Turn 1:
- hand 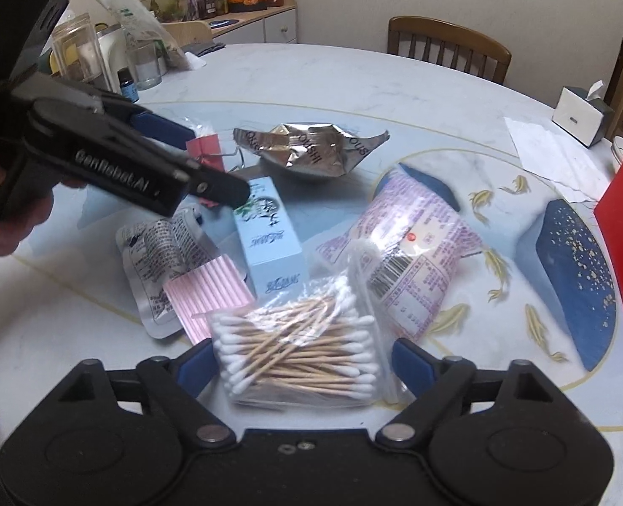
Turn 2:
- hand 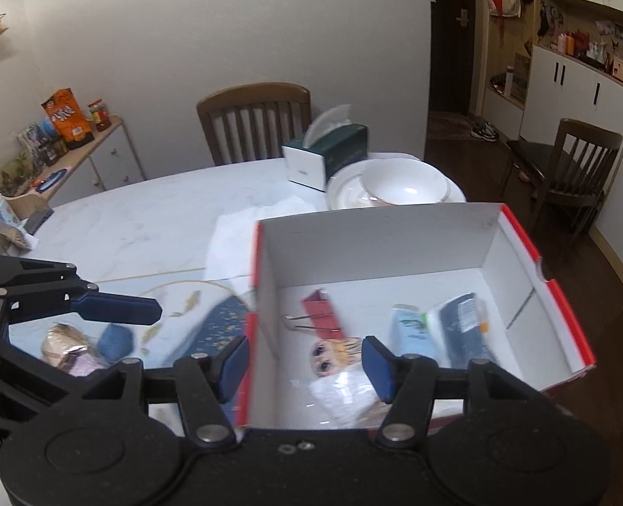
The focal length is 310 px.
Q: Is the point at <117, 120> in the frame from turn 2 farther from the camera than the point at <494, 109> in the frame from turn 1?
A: Yes.
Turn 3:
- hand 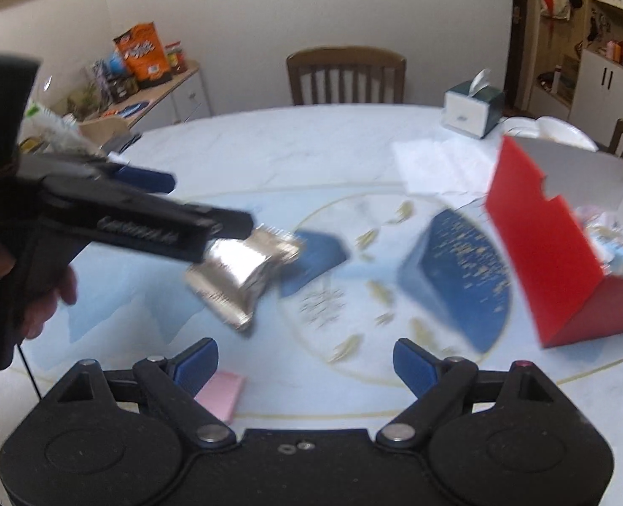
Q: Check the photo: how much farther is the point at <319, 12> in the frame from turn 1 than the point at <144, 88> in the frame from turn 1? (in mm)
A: 513 mm.
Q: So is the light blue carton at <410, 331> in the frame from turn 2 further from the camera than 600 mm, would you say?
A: No.
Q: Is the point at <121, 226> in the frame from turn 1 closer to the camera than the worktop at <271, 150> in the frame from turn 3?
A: Yes.
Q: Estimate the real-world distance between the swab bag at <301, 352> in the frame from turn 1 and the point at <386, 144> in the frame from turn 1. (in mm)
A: 231 mm.
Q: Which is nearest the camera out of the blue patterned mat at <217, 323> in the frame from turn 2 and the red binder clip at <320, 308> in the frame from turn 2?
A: The red binder clip.
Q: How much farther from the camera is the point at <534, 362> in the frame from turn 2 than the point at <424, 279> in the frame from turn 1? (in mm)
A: 93 mm.
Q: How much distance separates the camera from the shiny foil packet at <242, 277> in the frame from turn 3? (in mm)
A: 271 mm.
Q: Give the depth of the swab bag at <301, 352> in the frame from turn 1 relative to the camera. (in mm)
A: 136 mm.
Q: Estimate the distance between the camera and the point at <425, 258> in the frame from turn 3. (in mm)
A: 313 mm.
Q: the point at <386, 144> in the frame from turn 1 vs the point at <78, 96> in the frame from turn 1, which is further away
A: The point at <386, 144> in the frame from turn 1.
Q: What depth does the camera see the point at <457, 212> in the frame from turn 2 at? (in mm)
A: 318 mm.
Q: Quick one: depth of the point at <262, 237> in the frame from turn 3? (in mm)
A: 293 mm.
